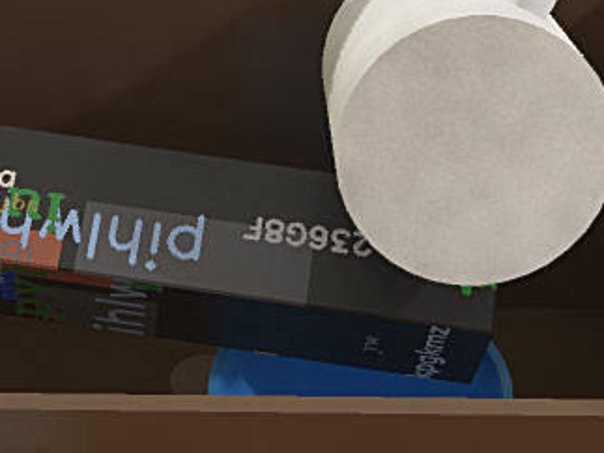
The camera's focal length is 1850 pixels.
what is the distance from camera to the spot at pixel (279, 81) minus the distance to the mug @ (472, 102)
Options: 3.0 cm | 6.5 cm | 13.8 cm | 29.6 cm
=> 13.8 cm
what is the distance from camera to the spot at pixel (561, 270) minus the distance to the box @ (137, 246)
Options: 24.4 cm | 14.2 cm
=> 14.2 cm
what is the distance from camera to the spot at pixel (227, 146) minus the distance to the spot at pixel (481, 195)
Options: 54.1 cm | 28.5 cm | 15.0 cm
=> 15.0 cm
Depth check: is the spot at pixel (457, 92) in front of the spot at pixel (300, 386) from the camera's point of view?
Options: No | Yes
=> Yes
Quick one: depth of the spot at pixel (15, 248)?
Options: 53.2 cm | 156.9 cm | 31.0 cm | 91.4 cm
=> 53.2 cm
